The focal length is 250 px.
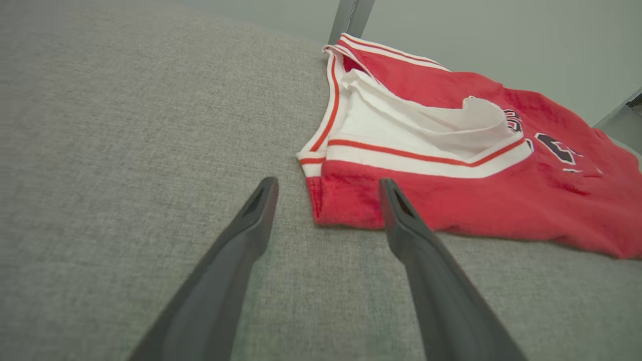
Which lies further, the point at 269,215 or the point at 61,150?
the point at 61,150

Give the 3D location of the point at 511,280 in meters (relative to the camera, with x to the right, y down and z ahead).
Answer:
(0.104, 0.059, 0.130)

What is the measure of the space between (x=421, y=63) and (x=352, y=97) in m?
0.15

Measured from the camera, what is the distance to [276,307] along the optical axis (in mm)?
95

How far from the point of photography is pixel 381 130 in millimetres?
163

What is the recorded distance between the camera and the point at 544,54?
630mm

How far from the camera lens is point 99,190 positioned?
10.5 cm

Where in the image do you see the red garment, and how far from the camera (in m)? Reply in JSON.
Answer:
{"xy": [451, 205], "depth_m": 0.138}

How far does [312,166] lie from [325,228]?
0.04m

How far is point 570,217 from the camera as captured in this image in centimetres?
16.3

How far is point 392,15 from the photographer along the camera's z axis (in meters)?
0.55

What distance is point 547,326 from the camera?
11.9 cm

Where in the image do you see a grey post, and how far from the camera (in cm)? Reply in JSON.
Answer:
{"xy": [351, 18], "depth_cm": 55.6}

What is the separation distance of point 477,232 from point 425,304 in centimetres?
9.9

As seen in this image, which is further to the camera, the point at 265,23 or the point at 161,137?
the point at 265,23

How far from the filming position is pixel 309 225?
120 millimetres

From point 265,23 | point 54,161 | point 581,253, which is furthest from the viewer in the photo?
point 265,23

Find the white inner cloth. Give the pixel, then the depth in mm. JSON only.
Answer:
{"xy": [401, 126], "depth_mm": 170}

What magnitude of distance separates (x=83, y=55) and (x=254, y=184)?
15.8 centimetres

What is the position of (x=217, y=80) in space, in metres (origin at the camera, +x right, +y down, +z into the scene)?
(-0.074, -0.066, 0.174)
